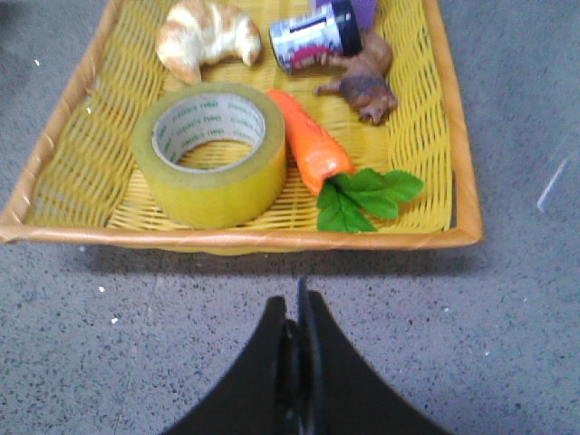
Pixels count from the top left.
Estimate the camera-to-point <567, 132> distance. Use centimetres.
39
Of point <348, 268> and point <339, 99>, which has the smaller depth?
point <348, 268>
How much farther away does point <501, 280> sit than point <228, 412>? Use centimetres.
24
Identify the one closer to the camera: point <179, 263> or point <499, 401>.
point <499, 401>
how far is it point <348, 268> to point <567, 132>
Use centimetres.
24
